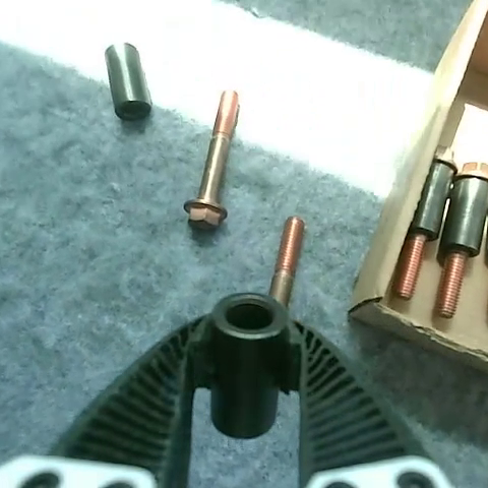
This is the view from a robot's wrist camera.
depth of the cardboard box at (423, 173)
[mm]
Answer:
180 mm
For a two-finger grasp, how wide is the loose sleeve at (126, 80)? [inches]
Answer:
0.7 in
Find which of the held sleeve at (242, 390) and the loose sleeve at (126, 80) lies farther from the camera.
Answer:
The loose sleeve
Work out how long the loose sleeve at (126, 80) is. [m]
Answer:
0.038 m
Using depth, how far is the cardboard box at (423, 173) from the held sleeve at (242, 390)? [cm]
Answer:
11.2 cm
